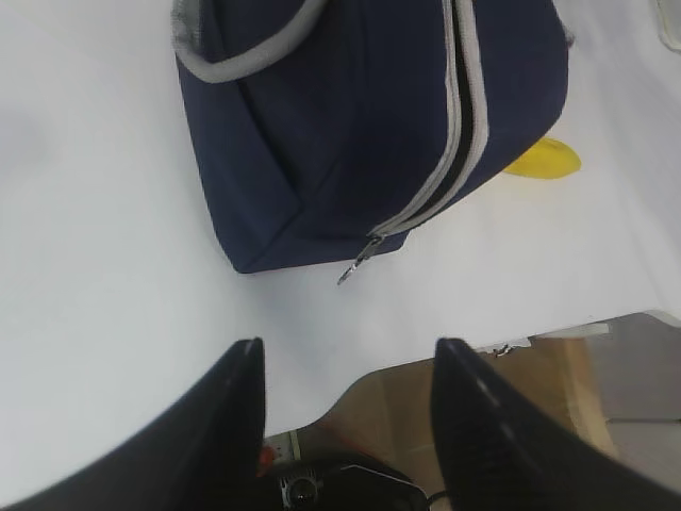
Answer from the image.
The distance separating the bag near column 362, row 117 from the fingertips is 125 mm.
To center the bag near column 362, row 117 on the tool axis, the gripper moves 6 mm right and 42 mm up.
